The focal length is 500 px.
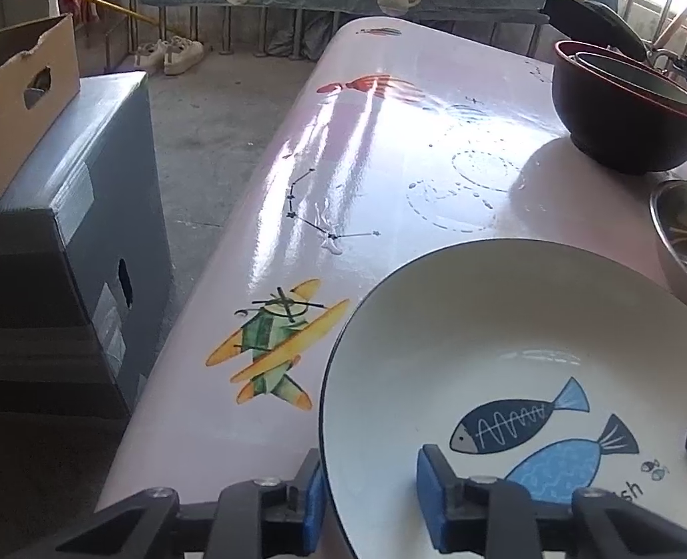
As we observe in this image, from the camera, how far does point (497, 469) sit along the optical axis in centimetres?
15.8

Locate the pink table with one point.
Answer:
[402, 154]

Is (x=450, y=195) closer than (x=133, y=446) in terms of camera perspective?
No

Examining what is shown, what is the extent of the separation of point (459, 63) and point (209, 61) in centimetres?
161.3

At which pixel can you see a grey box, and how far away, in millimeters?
[1,261], 424 millimeters

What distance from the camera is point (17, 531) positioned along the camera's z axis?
1.727 ft

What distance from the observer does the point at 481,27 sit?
171.1cm

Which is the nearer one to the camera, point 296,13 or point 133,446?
point 133,446

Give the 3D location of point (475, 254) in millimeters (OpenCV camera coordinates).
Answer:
(53, -11, 200)

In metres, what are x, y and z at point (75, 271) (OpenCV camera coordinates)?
(-0.269, -0.015, 0.454)

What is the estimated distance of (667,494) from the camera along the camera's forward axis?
151 mm

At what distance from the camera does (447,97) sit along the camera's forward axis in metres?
0.433

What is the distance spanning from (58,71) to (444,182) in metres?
0.505

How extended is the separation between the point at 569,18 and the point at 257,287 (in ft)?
4.619

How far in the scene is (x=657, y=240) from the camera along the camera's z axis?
25.1cm

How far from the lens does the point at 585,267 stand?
0.202 meters

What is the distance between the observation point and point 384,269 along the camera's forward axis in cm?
24.8

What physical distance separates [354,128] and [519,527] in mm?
327

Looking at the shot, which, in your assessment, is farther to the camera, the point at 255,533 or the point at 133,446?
the point at 133,446
